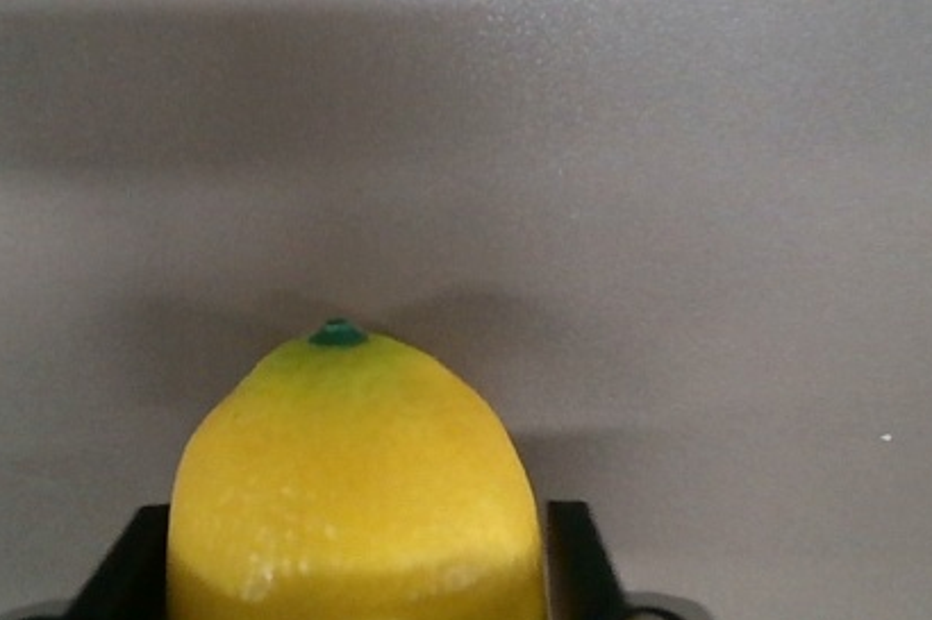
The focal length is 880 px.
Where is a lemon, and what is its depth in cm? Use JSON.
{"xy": [358, 607], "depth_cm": 11.2}
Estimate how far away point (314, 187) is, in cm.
15.6
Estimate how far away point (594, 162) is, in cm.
15.8
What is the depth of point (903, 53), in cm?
15.8
